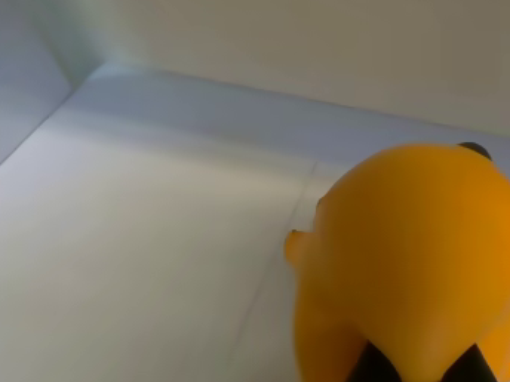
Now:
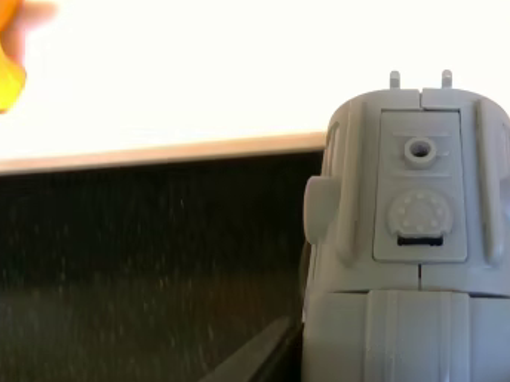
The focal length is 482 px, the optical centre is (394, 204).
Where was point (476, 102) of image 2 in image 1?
out of view
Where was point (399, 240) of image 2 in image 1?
moved
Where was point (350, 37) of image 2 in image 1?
out of view
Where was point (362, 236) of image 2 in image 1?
moved
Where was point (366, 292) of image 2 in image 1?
moved
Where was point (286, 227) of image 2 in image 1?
out of view
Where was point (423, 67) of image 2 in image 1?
out of view
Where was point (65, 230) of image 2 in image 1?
out of view
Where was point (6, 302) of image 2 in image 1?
out of view
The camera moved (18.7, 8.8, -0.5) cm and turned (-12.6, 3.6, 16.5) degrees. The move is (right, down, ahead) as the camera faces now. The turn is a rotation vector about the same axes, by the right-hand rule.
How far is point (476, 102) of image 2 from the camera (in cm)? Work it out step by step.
Same point in image 1: out of view, so can't triangulate
Depth by eye ≈ 10.6 cm
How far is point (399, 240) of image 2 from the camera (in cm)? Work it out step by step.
Same point in image 1: it moved, so can't triangulate
Depth by eye ≈ 9.0 cm
